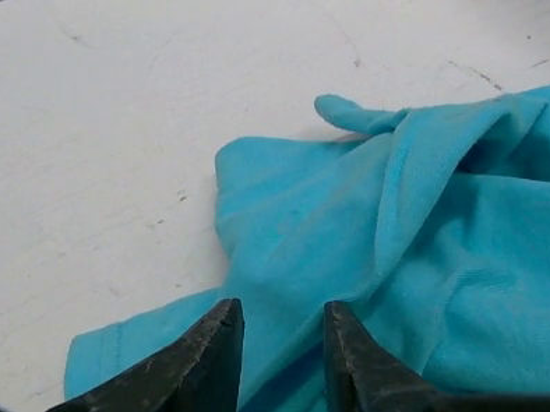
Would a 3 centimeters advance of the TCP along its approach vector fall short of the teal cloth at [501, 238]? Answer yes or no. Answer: No
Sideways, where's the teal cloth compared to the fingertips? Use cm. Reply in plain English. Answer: Should be 6.1 centimeters right.
